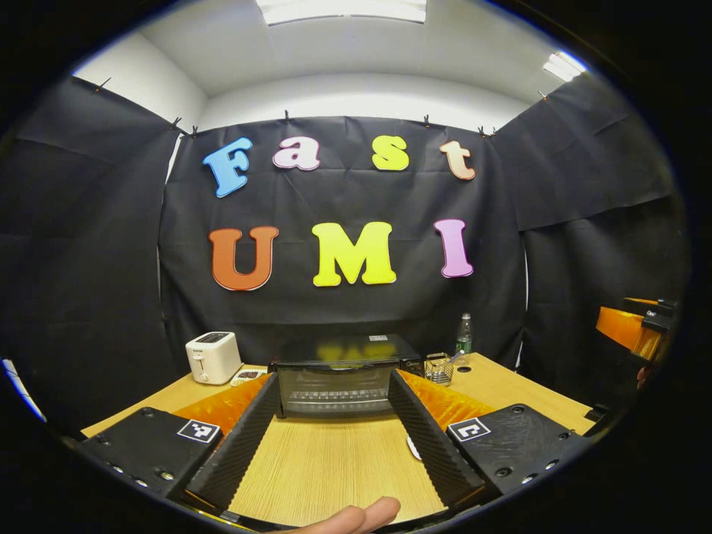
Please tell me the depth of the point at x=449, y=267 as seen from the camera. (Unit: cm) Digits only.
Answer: 101.3
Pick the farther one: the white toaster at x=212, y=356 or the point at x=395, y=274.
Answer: point at x=395, y=274
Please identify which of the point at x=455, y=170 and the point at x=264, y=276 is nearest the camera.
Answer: point at x=264, y=276
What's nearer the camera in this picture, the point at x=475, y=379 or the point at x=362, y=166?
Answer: point at x=475, y=379
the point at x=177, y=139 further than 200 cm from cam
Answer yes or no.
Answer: no
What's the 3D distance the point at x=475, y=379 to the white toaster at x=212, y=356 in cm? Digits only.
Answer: 83.8
